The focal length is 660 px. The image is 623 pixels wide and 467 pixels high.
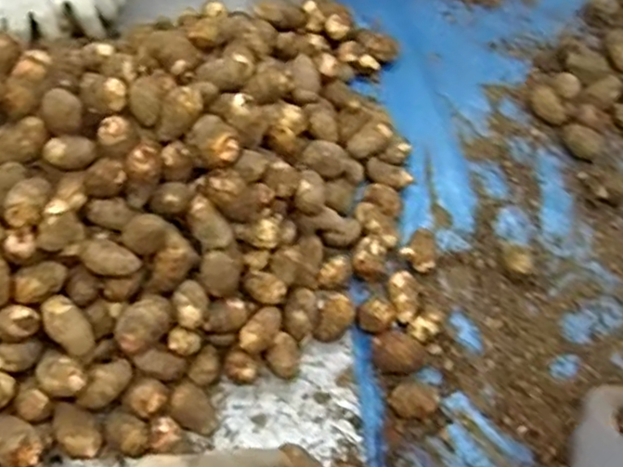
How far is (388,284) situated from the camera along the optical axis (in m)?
0.69

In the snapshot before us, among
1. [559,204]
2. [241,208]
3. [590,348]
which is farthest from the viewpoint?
[559,204]

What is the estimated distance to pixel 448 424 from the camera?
649 mm

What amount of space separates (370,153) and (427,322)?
0.21 meters

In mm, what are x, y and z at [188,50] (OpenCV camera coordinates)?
(-128, -191, 681)

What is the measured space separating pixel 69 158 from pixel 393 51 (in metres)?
0.45

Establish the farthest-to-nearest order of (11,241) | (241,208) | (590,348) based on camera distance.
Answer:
1. (590,348)
2. (241,208)
3. (11,241)

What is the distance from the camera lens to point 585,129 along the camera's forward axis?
80.3 cm

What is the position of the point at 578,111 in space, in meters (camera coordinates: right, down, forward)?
(0.326, -0.149, 0.814)

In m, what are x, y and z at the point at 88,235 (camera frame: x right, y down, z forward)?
(-0.208, 0.001, 0.613)

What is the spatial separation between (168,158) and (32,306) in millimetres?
182

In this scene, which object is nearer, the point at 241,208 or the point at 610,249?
the point at 241,208

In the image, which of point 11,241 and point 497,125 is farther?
point 497,125

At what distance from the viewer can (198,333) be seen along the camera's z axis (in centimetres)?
63.1

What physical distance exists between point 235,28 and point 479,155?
1.082 feet

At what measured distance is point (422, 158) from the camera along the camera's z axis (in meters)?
0.80

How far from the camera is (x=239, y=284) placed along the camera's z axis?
2.136 feet

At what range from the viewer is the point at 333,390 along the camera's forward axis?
2.158 ft

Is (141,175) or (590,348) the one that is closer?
(141,175)

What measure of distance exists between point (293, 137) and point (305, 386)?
0.26 metres

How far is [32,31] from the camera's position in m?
0.79

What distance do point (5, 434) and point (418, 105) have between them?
591 millimetres

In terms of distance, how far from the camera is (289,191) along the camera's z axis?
2.210ft
